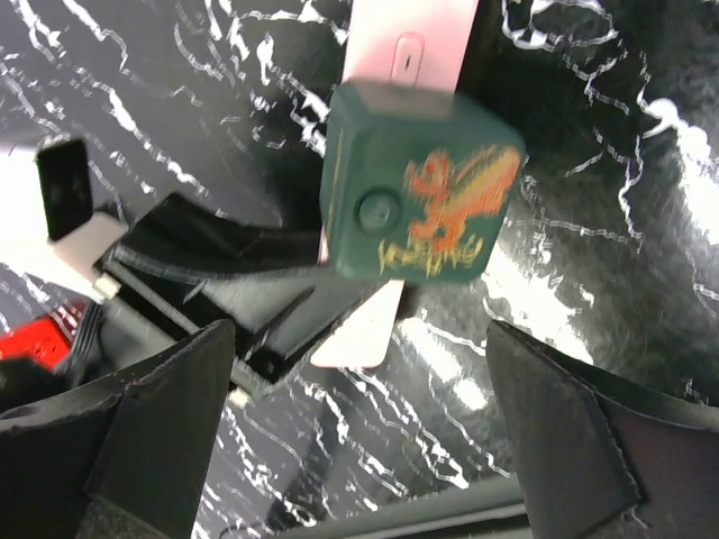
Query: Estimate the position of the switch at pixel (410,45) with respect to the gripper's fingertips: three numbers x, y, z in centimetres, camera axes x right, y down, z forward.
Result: 1.9, -10.5, 1.4
